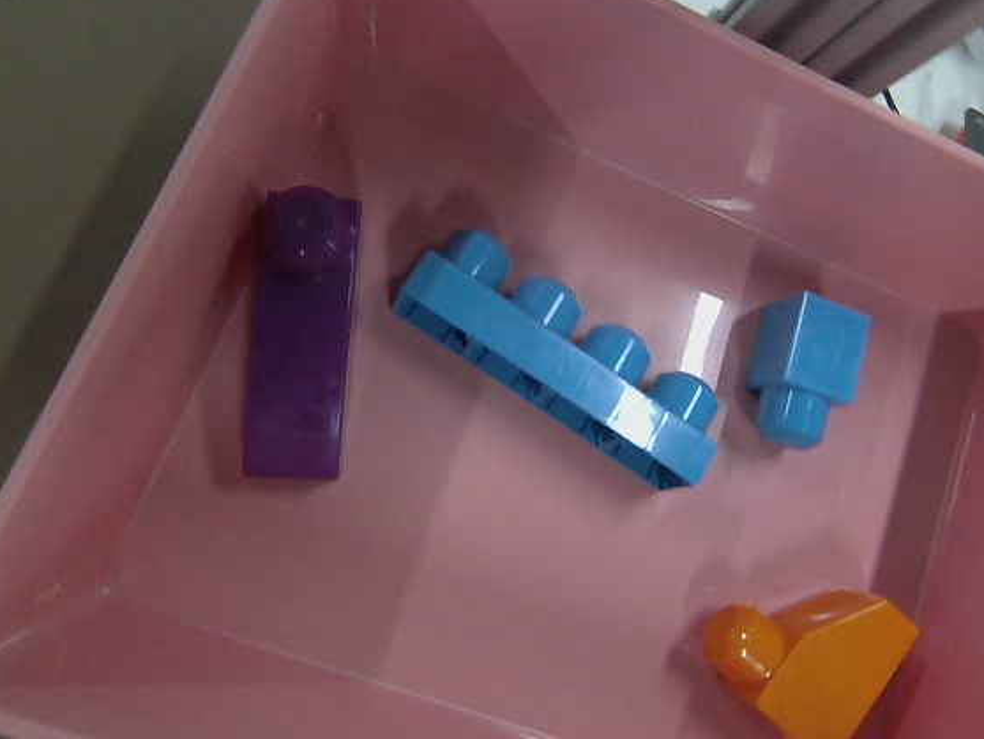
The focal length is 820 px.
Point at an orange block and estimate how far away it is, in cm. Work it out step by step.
Pixel: (813, 667)
Edge pixels: (746, 606), (878, 695)
Size in pixels = √((878 - 746)² + (695 - 606)²) = 159 px
Real size ≈ 5.7 cm
Depth = focal length · real size / size in pixels = 820 · 5.7 / 159 = 29.4 cm
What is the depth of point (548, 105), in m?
0.313
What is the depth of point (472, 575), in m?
0.294
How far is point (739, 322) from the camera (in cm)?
33.3
